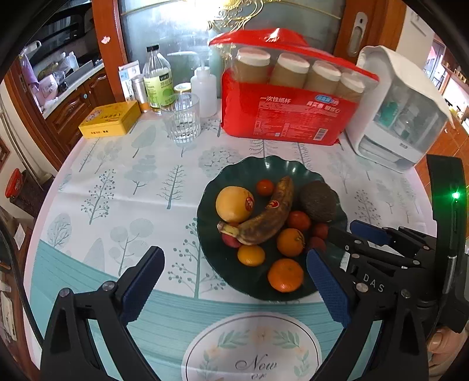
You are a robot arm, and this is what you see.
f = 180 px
Planning a pinch grasp: is the yellow fruit at (235, 201) narrower than the 10 cm finger gap? (Y/N)
=> Y
Depth of the plate at (245, 173) from the viewer? (Unit: centimeters) Digits only.
=> 31.0
Please tell me the depth of the yellow fruit at (235, 201) as seen from the camera. (Unit: centimeters) Digits only.
=> 24.2
Of the two, the tomato at (298, 220) and the bottle at (157, 69), which one is farther back?
=> bottle
